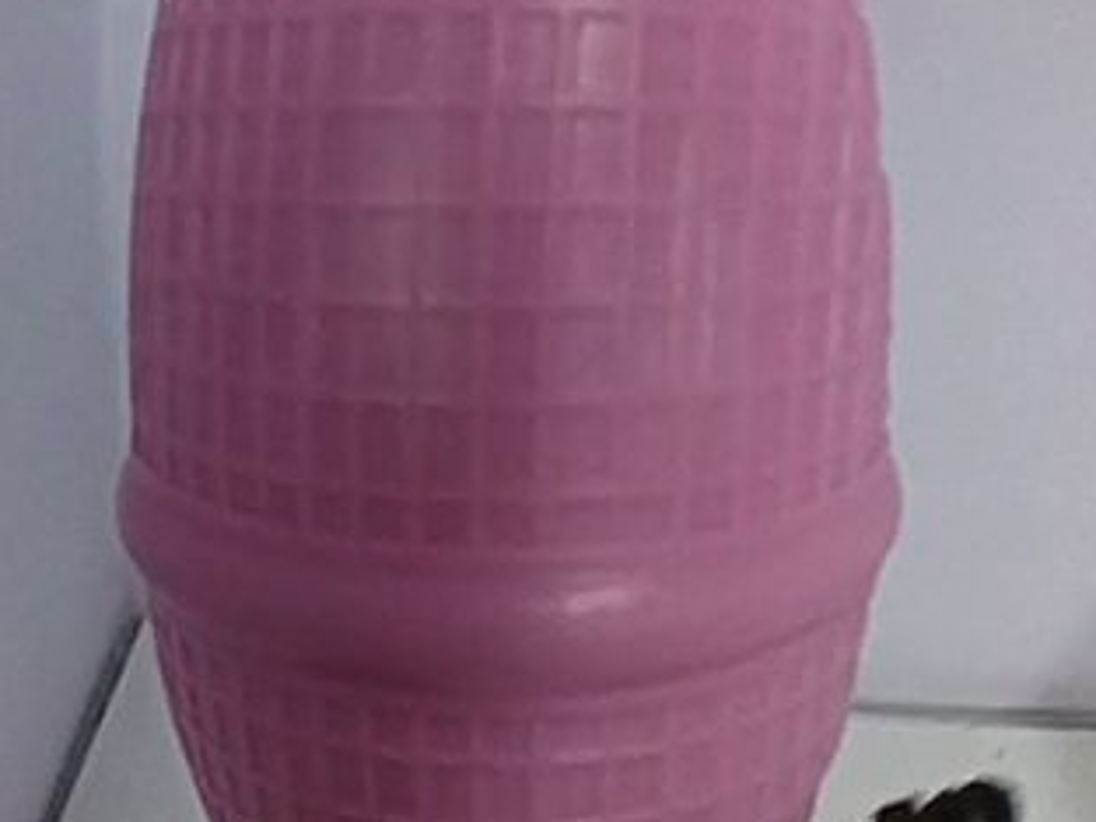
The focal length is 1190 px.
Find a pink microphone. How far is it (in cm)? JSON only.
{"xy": [516, 494], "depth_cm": 5.6}
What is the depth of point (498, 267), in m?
0.055
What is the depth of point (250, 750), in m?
0.064
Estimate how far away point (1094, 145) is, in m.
0.476
